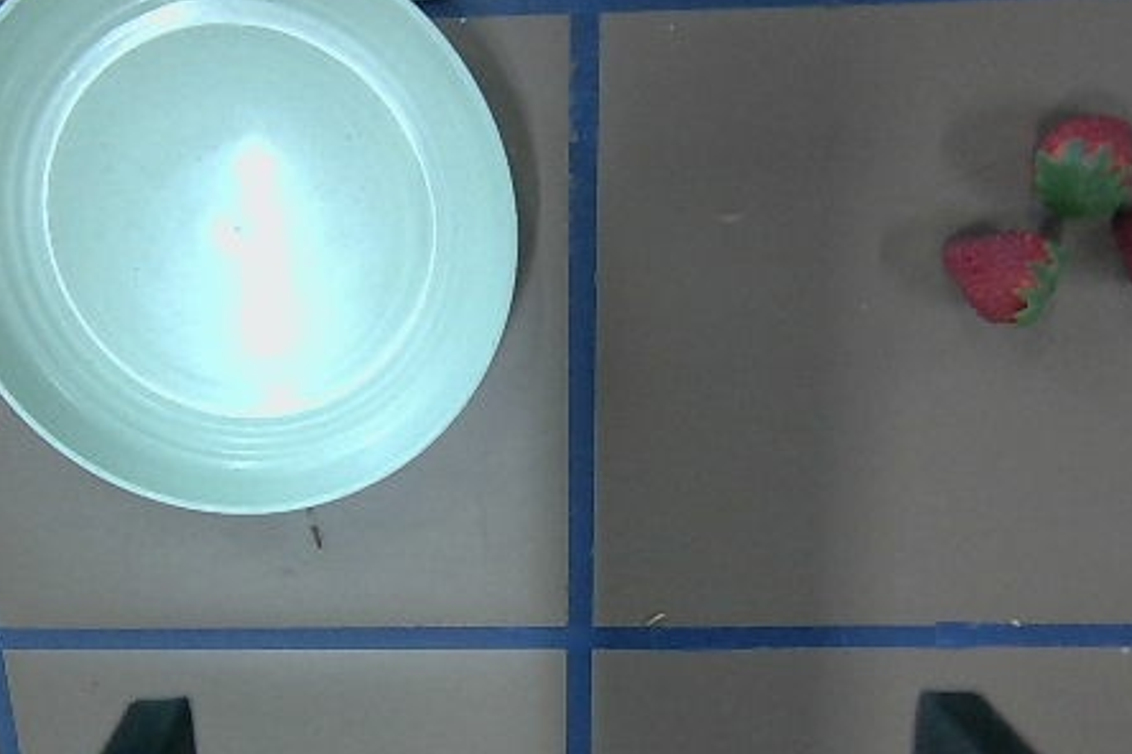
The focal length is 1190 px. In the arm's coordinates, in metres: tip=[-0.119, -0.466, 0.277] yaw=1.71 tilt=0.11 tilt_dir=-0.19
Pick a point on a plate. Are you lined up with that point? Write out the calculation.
Plate: at (223, 189)
Going straight down, the gripper lands at: (544, 293)
Offset right in the image ≈ -0.110 m
Offset up in the image ≈ 0.039 m
Image right, in the arm's axes = (cos(yaw), sin(yaw)) = (cos(1.71), sin(1.71)) = (-0.139, 0.990)
Image up, in the arm's axes = (-sin(yaw), cos(yaw)) = (-0.990, -0.139)
Move = offset right * image right + offset up * image up = -0.110 * (-0.139, 0.990) + 0.039 * (-0.990, -0.139) = (-0.023, -0.114) m
New position = tip + move = (-0.119, -0.466) + (-0.023, -0.114) = (-0.142, -0.580) m
Distance to move = sqrt((-0.023)^2 + (-0.114)^2) = 0.116 m
Lined up (within 0.02 m)? 0.116 >= 0.02, so no
